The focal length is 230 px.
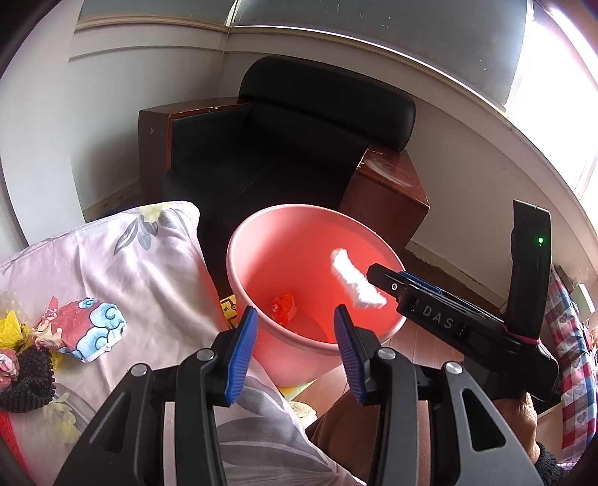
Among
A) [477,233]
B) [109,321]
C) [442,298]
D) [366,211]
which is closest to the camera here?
[442,298]

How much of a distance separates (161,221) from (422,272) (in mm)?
1283

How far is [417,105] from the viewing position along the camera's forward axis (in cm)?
79.7

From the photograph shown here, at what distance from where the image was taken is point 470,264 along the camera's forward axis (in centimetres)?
113.5

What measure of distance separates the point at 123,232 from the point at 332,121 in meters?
0.867

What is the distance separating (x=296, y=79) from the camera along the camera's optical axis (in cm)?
79.6

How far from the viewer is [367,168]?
1.517ft

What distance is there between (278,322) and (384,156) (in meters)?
0.579

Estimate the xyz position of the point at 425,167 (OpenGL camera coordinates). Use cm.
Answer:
(63.8, 43.1, -96.1)

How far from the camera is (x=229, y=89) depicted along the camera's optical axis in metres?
1.137

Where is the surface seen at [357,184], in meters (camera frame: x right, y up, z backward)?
(0.124, 0.143, -0.449)

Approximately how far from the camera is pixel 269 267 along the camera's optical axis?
14.33 inches

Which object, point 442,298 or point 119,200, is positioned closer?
point 442,298

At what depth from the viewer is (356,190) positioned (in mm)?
456

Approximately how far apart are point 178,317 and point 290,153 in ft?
2.752

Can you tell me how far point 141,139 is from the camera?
0.582 meters

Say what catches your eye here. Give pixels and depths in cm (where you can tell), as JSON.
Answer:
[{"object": "floral bedding", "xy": [149, 269], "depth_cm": 22.2}, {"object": "black armchair", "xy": [283, 149], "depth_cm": 88.4}, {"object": "red crumpled wad", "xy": [283, 306], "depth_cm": 41.4}, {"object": "yellow scrap", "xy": [9, 329]}, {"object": "cloud-patterned wrapper", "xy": [89, 321]}]

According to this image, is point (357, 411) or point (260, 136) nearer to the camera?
point (357, 411)
